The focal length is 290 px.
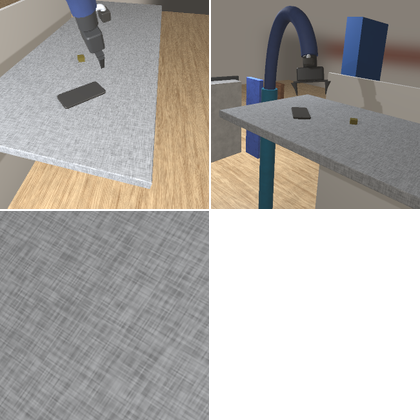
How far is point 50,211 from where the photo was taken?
26.3 centimetres

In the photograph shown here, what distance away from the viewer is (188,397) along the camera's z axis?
0.636ft

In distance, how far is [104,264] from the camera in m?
0.238

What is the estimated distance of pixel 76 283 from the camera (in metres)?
0.236

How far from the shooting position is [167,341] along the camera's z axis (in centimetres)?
21.0

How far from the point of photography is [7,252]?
0.835ft

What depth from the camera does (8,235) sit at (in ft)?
0.854

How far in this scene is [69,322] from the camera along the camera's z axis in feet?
0.737

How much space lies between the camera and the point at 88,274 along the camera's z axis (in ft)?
0.778
